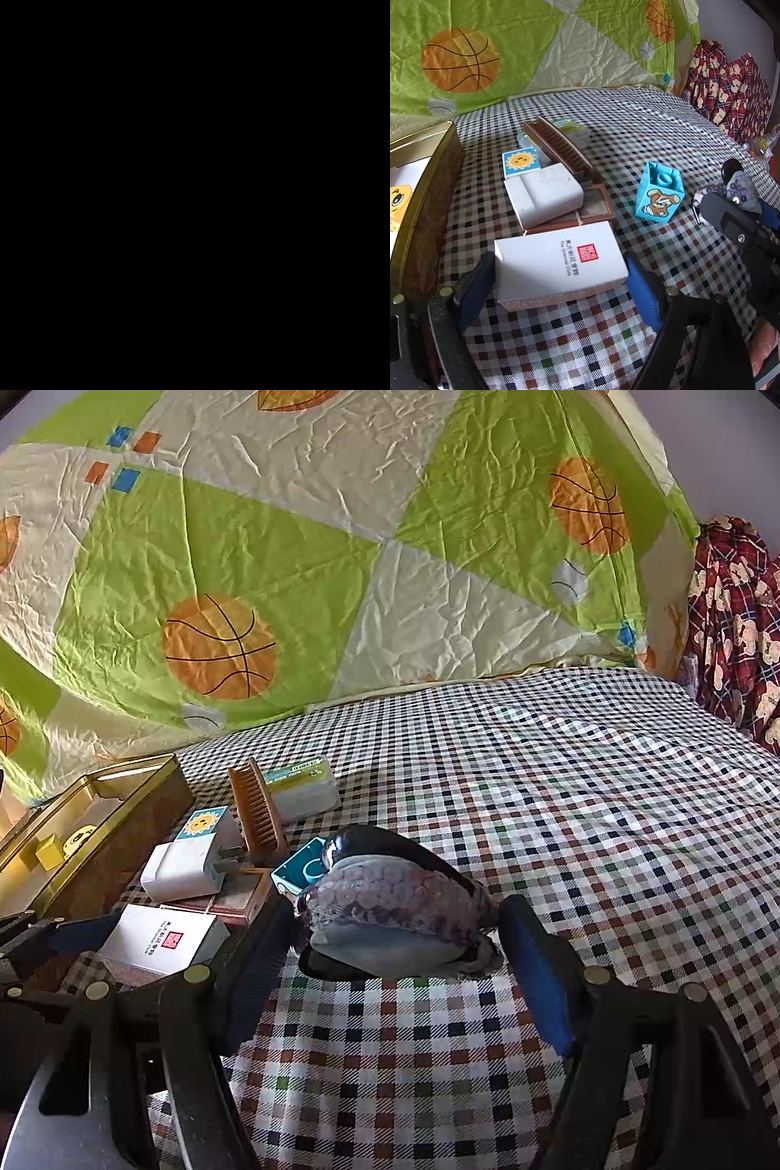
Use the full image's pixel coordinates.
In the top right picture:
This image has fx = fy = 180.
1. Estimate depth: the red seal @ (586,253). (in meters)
0.103
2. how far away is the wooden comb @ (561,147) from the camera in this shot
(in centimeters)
16.9
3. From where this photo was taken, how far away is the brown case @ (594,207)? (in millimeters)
139
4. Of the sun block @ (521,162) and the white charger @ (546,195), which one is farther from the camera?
sun block
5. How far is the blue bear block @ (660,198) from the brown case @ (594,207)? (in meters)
0.052
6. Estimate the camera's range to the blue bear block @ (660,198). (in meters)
0.124
